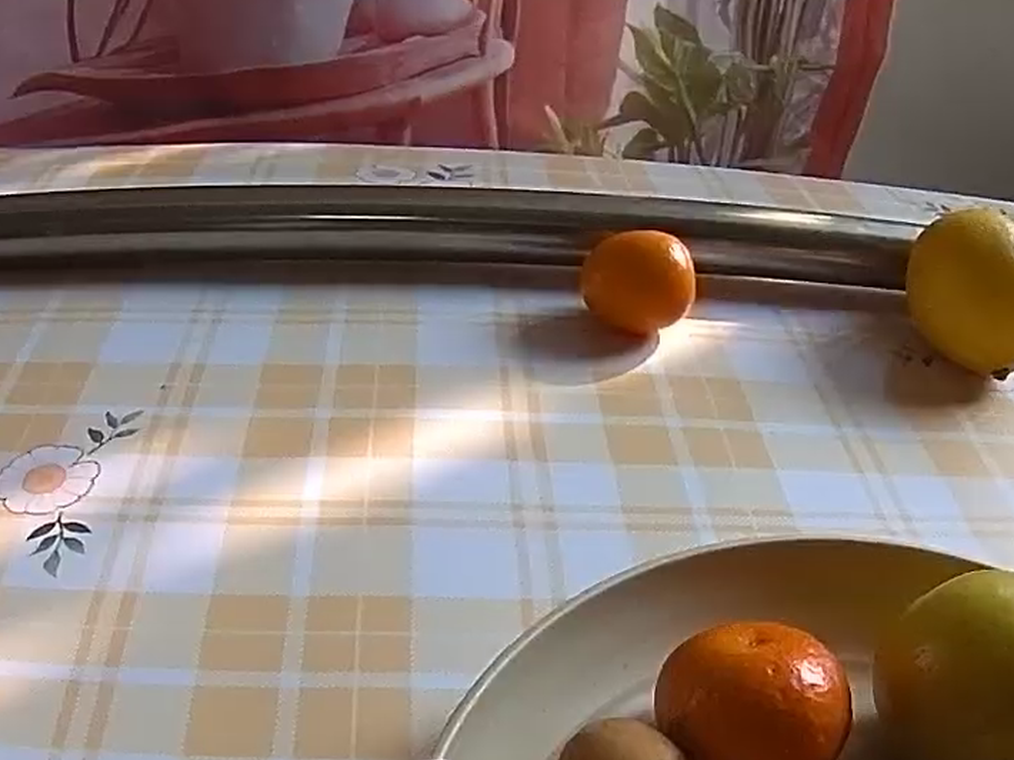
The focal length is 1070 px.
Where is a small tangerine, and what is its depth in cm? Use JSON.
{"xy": [639, 277], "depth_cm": 34.5}
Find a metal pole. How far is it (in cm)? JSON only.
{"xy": [173, 242], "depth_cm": 35.5}
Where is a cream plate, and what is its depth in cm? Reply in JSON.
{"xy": [546, 656], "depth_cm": 21.0}
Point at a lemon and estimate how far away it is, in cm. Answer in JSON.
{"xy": [980, 287], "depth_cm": 34.8}
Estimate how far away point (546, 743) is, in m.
0.204
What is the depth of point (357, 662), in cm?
23.7
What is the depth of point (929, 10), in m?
1.313
